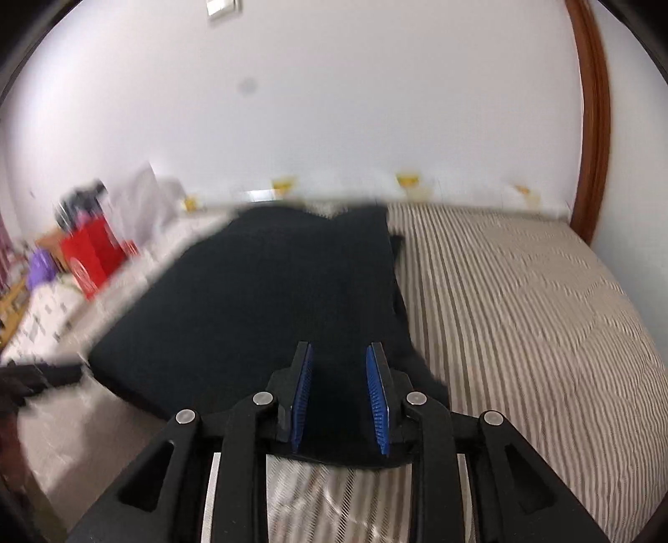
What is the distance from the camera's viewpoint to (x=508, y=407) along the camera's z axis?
0.140m

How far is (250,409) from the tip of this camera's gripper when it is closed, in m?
0.065

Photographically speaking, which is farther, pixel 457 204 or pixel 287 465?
pixel 457 204

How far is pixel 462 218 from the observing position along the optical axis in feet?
1.273

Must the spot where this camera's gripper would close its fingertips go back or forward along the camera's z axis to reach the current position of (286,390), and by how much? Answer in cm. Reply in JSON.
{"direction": "back", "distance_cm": 4.6}

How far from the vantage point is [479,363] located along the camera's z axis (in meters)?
0.176

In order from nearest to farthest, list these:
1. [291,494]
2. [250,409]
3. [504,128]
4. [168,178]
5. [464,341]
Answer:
[250,409] → [291,494] → [464,341] → [504,128] → [168,178]

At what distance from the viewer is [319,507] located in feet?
0.350

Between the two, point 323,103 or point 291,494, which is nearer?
point 291,494

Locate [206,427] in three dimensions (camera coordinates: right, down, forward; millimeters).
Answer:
(-42, 45, 66)

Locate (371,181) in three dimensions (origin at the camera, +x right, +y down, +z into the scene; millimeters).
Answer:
(60, -193, 456)

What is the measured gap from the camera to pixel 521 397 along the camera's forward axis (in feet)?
0.471

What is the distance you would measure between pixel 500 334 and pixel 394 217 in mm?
263

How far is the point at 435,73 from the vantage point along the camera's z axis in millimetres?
339

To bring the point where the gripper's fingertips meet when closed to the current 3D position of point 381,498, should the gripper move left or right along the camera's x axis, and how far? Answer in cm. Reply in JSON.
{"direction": "right", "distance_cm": 2.3}

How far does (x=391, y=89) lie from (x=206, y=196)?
45.9 centimetres

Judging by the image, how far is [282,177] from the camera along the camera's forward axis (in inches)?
20.28

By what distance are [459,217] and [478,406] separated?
33.2 cm

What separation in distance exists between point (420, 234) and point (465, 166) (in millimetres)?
230

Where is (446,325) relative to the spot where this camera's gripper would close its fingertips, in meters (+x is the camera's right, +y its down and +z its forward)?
(0.093, -0.001, 0.083)

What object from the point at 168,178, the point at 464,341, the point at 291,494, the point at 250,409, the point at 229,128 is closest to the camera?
the point at 250,409

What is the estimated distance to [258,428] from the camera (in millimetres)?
66

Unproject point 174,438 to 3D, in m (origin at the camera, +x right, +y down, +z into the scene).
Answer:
(-0.048, 0.045, 0.054)

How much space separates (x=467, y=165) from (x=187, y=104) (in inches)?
25.47

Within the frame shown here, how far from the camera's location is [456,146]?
0.418 meters

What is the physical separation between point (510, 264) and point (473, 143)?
28.8 centimetres

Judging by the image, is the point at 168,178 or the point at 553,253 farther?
the point at 168,178
